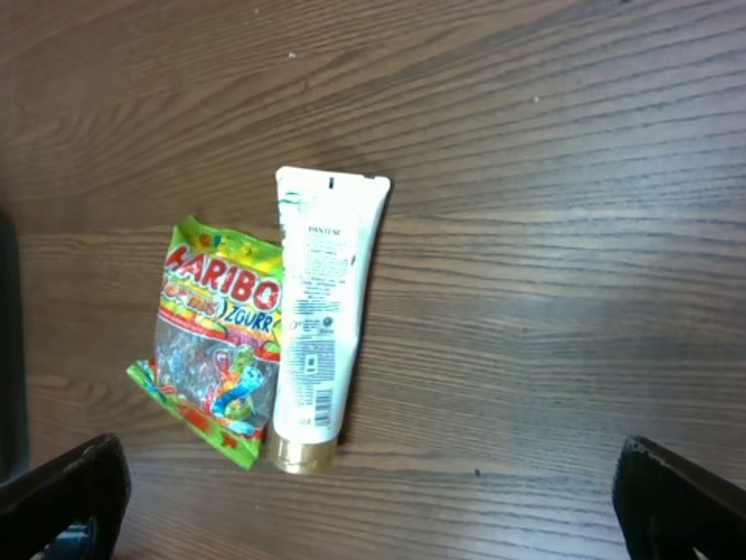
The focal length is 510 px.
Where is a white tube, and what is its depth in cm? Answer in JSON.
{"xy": [330, 201], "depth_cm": 34.4}
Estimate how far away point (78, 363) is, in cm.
55.1
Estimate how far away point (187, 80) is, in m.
0.442
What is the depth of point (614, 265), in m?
0.289
